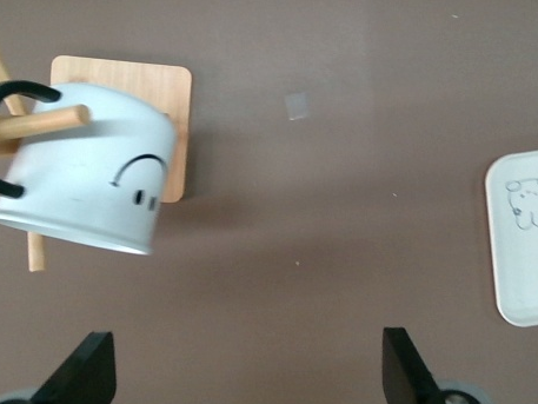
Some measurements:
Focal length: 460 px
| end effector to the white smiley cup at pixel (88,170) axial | 9.0 centimetres. |
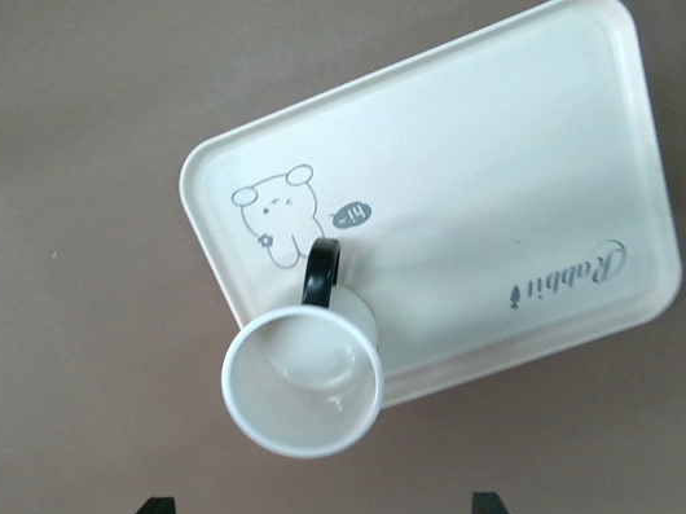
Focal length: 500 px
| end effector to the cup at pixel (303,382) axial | 22.2 centimetres. |
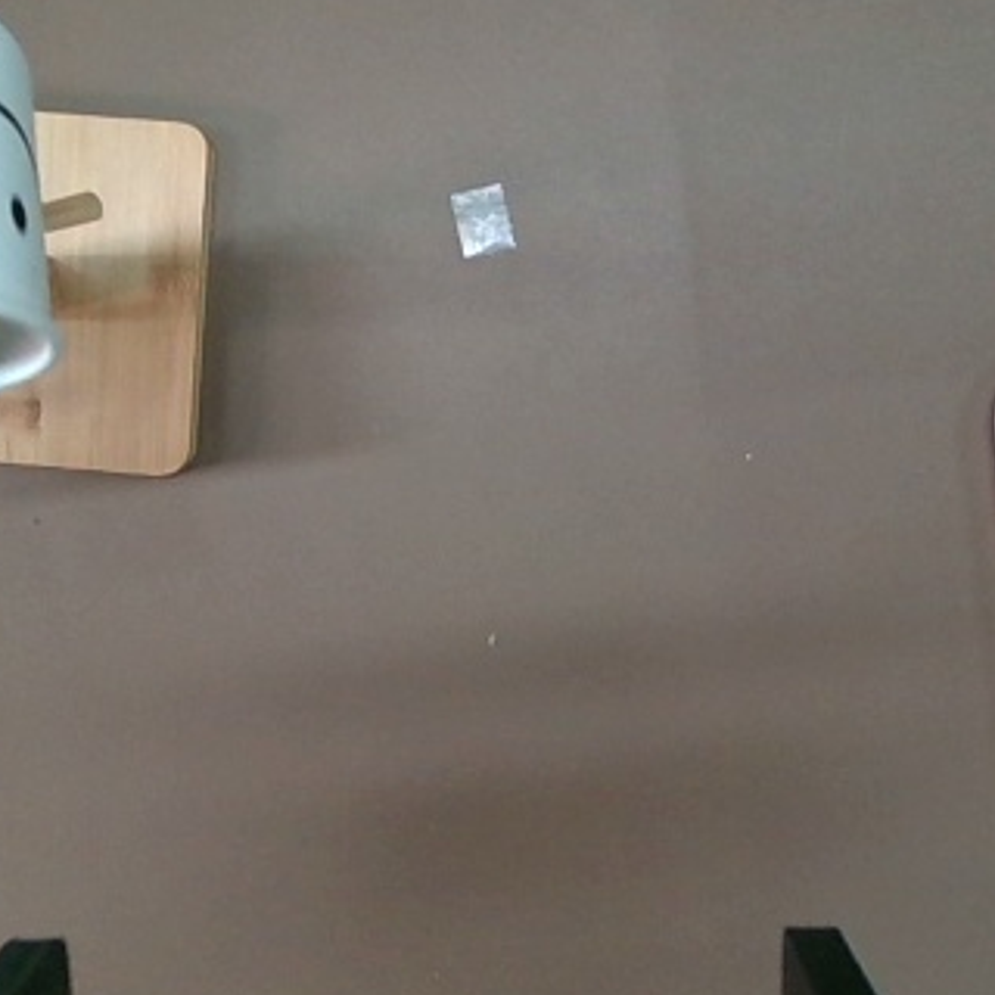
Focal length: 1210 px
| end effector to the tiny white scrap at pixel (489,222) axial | 39.9 centimetres. |
